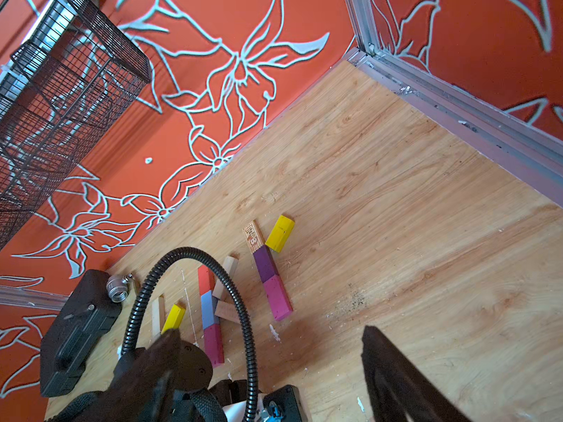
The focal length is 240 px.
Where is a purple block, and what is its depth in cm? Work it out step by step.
Pixel: (264, 260)
Edge pixels: (259, 248), (270, 277)
Size in the image = sqrt((270 - 259)**2 + (277 - 248)**2) = 31 px
Physical size ~ 5.6 cm
Depth = focal length * physical size / size in the image = 240 * 5.6 / 31 = 43.4 cm
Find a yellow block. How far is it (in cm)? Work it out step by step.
Pixel: (283, 227)
Edge pixels: (272, 248), (288, 218)
Size in the image = sqrt((288 - 272)**2 + (248 - 218)**2) = 34 px
Physical size ~ 6.0 cm
Depth = focal length * physical size / size in the image = 240 * 6.0 / 34 = 42.4 cm
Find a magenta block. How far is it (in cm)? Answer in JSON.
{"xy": [280, 305], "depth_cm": 37.2}
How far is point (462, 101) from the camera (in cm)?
40.4
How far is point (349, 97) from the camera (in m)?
0.493
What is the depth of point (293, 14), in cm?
50.2
